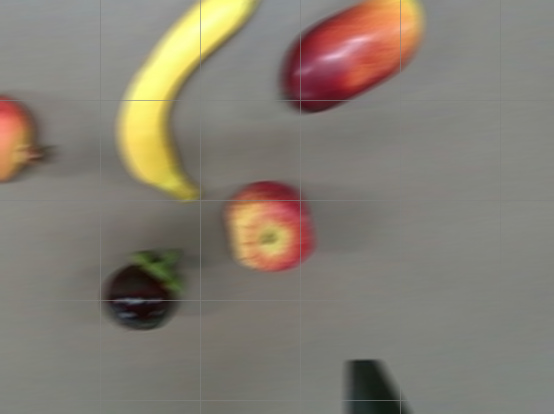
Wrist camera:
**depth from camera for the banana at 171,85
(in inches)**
Somewhere near 18.4 inches.

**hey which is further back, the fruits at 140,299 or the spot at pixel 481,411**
The spot at pixel 481,411 is further.

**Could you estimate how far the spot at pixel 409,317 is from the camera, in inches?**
Maybe 23.4 inches.

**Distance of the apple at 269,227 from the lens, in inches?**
Approximately 19.1 inches.

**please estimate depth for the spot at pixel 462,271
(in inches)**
About 22.9 inches from the camera.

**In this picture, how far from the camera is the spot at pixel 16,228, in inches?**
Around 20.9 inches.

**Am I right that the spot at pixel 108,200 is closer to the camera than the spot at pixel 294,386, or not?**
Yes.

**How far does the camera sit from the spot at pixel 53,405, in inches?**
23.5 inches.

